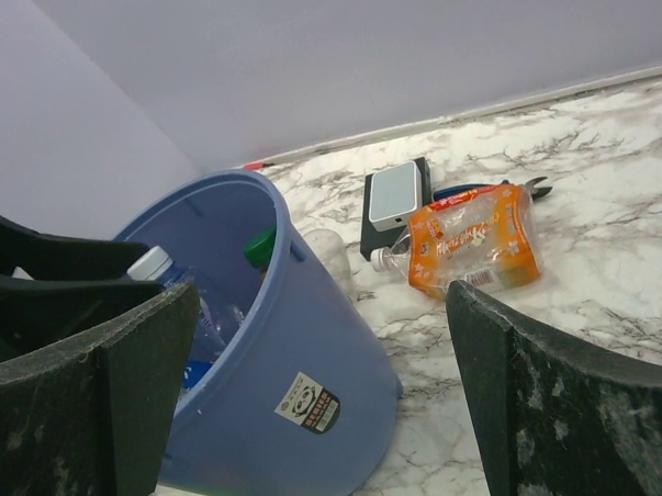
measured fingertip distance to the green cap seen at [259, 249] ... 0.224 m
